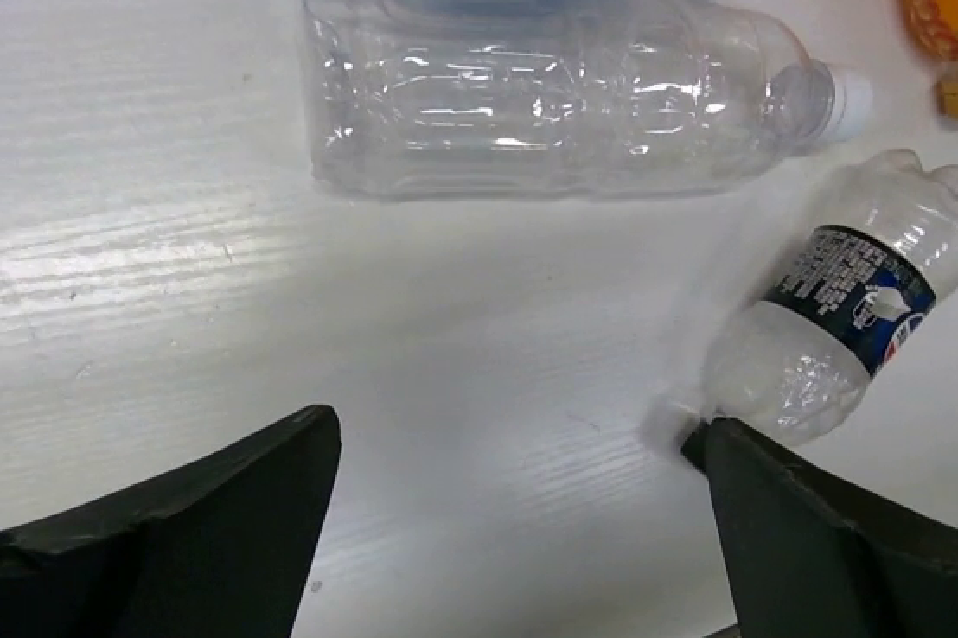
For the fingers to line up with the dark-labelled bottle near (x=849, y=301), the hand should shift 4.8 in to the right.
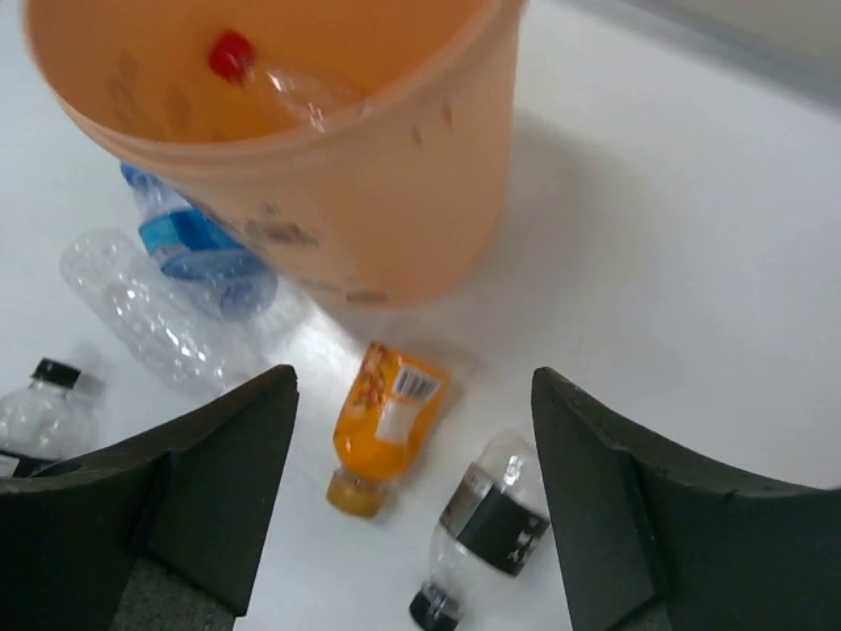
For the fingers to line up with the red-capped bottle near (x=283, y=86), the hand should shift 4.1 in to the left.
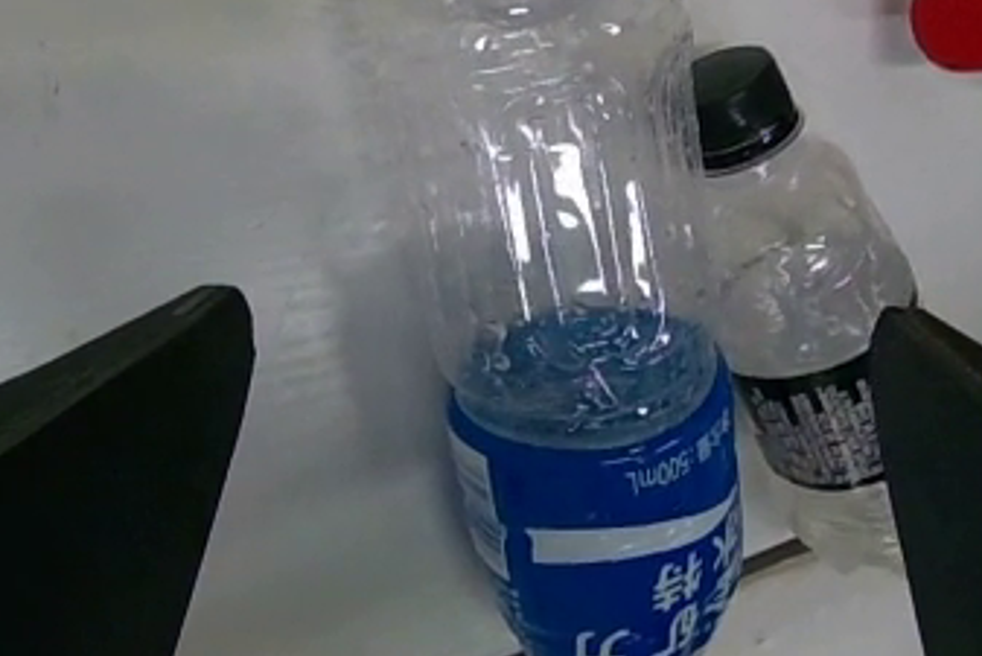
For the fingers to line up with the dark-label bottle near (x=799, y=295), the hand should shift 2.1 in to the right.
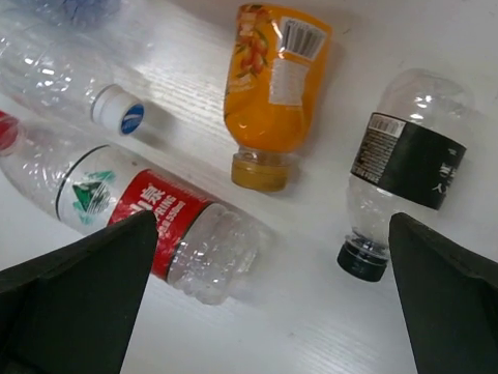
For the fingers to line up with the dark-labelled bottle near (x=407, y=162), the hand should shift 3.0 in to the right.
